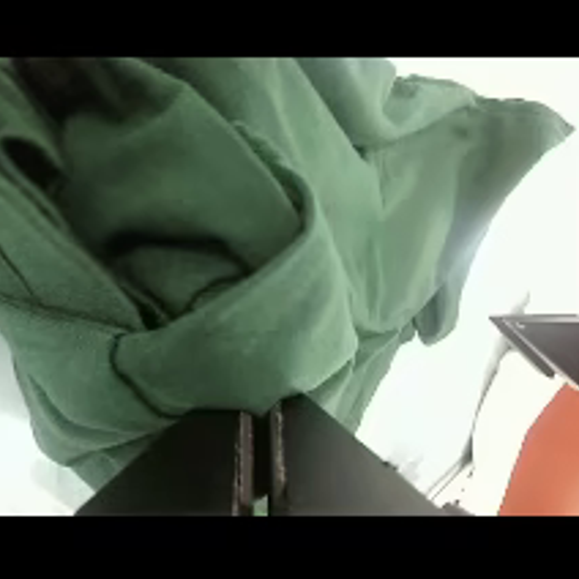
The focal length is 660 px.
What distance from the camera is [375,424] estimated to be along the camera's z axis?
0.500 meters

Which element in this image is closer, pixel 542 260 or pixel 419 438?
pixel 419 438

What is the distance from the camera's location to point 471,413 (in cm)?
73.1

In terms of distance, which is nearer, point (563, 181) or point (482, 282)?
point (482, 282)

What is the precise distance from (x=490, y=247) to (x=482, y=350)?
0.134m

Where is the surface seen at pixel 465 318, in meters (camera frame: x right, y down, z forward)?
(0.162, 0.027, 0.610)

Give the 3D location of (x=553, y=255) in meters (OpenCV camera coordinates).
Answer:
(0.328, -0.042, 0.826)

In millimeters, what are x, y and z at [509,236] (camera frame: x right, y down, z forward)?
(214, -52, 646)

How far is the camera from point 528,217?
26.93 inches

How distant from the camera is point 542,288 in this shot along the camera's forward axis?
832mm

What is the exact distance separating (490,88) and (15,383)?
0.413 meters

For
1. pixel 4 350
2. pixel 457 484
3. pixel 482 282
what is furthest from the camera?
pixel 457 484

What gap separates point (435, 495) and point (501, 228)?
0.293 metres

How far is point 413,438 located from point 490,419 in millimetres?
234

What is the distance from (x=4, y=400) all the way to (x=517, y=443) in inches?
30.71

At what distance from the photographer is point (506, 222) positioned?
0.627m

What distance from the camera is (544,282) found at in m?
0.836

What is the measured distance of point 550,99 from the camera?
63.0 centimetres

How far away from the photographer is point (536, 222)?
0.717 m

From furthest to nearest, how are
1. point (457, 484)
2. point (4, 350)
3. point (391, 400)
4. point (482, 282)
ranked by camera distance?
point (457, 484) → point (482, 282) → point (391, 400) → point (4, 350)

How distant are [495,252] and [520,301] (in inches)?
6.17

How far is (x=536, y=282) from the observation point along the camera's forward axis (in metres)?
0.800

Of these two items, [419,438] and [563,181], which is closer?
[419,438]
